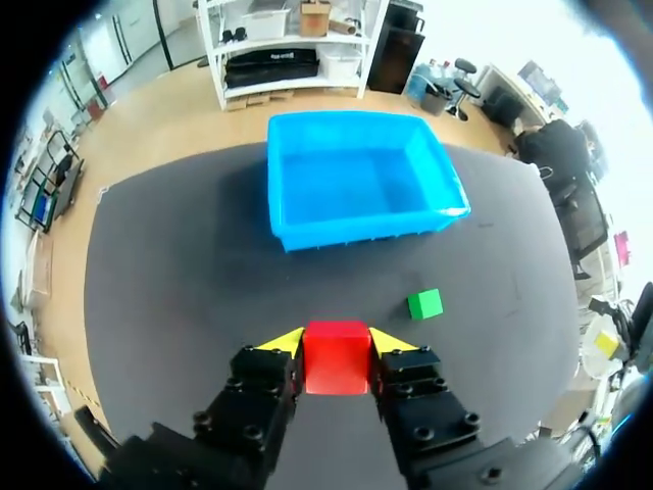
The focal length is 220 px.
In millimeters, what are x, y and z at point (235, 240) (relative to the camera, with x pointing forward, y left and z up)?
(248, 126, 12)

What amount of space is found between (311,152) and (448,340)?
1.065ft

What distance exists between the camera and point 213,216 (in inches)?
10.00

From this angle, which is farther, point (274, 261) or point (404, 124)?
point (404, 124)

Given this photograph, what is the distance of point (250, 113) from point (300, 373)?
5.446 ft

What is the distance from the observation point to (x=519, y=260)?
299 mm

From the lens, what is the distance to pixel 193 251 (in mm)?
236

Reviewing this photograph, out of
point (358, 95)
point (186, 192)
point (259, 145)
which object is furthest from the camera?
point (358, 95)

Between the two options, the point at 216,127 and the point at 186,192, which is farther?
the point at 216,127

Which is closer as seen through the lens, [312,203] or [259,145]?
[312,203]

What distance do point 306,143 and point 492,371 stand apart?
17.56 inches

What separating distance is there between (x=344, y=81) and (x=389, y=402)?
182.7 cm

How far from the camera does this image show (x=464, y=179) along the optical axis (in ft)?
1.090

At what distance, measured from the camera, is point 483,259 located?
285 mm

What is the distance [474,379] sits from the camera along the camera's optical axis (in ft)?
0.732

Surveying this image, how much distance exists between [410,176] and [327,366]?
300 millimetres

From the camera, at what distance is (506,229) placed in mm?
315

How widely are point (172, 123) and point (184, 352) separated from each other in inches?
74.70

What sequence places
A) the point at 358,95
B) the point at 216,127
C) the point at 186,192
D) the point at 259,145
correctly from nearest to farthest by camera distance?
the point at 186,192, the point at 259,145, the point at 216,127, the point at 358,95

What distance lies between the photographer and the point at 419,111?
1.492m

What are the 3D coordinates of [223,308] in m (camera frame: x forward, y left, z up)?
(0.221, 0.131, -0.069)

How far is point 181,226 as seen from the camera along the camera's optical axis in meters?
0.244

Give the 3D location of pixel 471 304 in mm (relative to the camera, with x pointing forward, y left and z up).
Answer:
(259, -196, -79)
